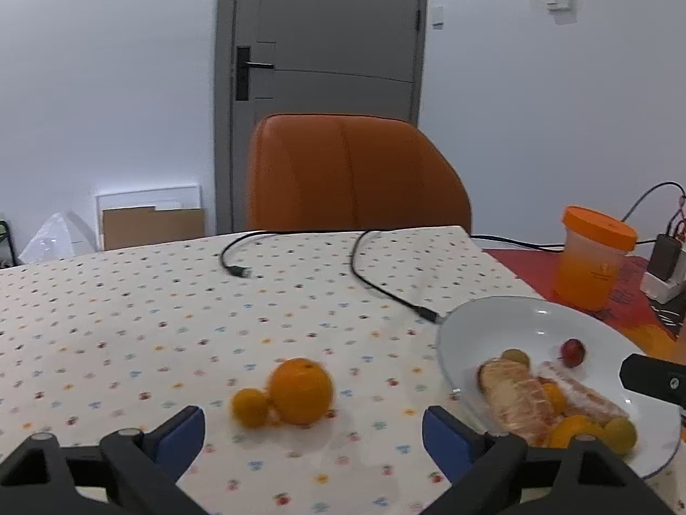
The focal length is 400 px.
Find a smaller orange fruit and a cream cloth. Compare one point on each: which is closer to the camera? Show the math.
Smaller orange fruit: at (251, 407), depth ≈ 23.7 cm
Cream cloth: at (105, 345), depth ≈ 30.3 cm
Compare the depths: 23.7 < 30.3
Closer: smaller orange fruit
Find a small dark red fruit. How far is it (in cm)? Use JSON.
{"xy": [573, 352], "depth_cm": 28.2}
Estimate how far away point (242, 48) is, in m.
1.301
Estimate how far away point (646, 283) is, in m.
0.466
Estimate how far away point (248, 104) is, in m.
1.435
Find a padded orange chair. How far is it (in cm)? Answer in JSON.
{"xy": [352, 173], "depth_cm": 69.4}
